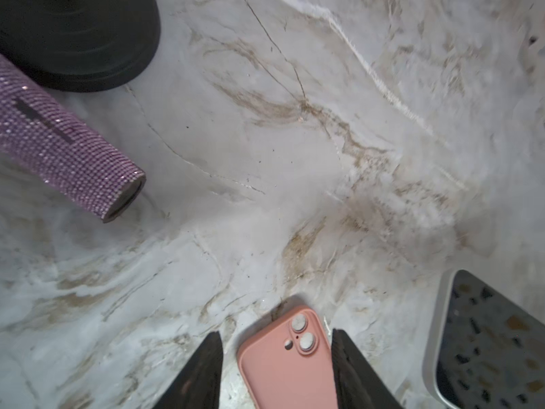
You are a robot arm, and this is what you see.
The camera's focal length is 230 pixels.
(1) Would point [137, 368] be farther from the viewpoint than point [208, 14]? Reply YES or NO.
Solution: NO
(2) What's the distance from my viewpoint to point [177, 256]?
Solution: 173 millimeters
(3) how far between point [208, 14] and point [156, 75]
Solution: 70 millimeters
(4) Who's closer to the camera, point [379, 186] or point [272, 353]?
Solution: point [272, 353]
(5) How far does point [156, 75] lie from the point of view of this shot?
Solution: 182 millimeters
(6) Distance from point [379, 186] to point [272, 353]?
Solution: 186 millimeters
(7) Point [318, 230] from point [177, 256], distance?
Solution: 123 millimeters
